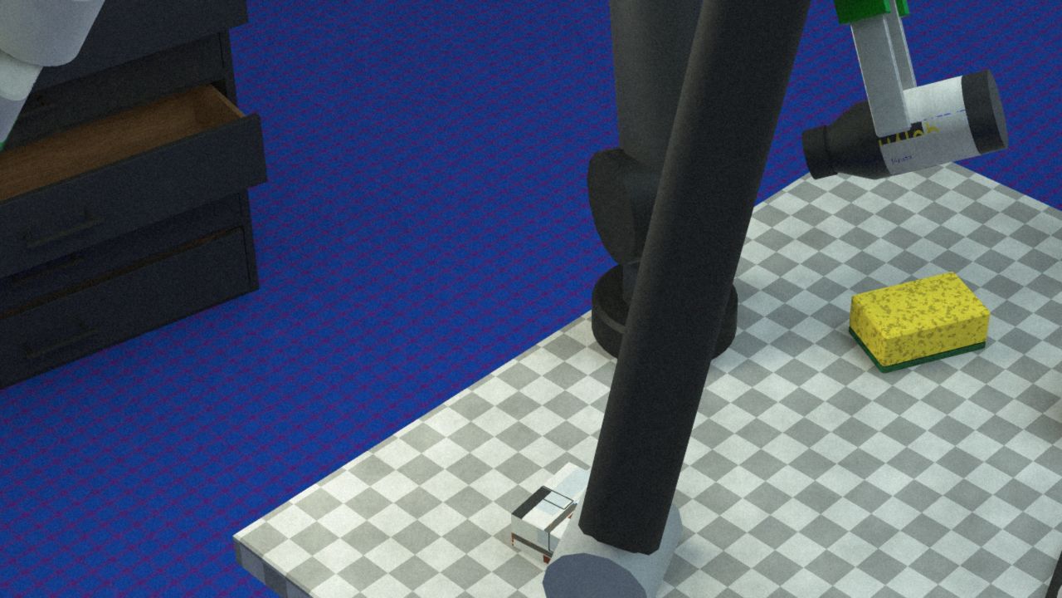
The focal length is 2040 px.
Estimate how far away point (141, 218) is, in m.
2.772
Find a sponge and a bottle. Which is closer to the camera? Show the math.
Sponge: at (918, 322), depth ≈ 156.8 cm
Bottle: at (930, 139), depth ≈ 116.2 cm
Compare the depths: 116.2 < 156.8
Closer: bottle
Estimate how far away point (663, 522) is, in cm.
123.2
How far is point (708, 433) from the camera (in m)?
1.523
